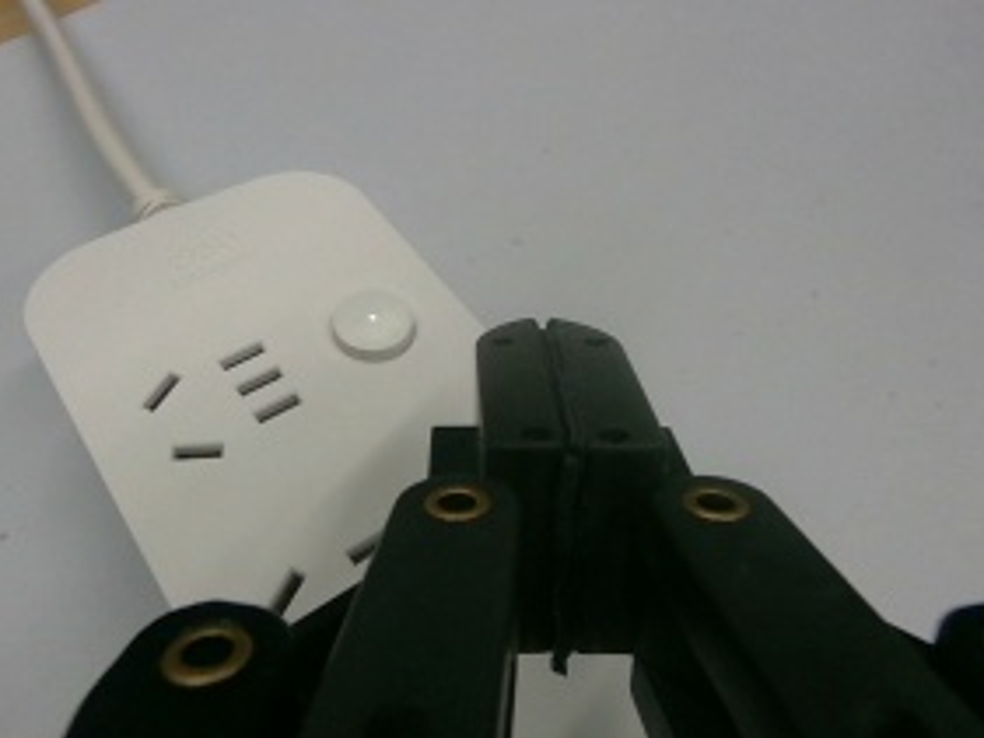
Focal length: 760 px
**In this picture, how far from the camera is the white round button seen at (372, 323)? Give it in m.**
0.135 m.

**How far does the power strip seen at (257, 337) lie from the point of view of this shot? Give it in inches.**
5.3 in.

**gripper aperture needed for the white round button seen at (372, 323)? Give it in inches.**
0.6 in.

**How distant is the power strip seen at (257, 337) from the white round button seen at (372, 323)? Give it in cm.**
2.0 cm.

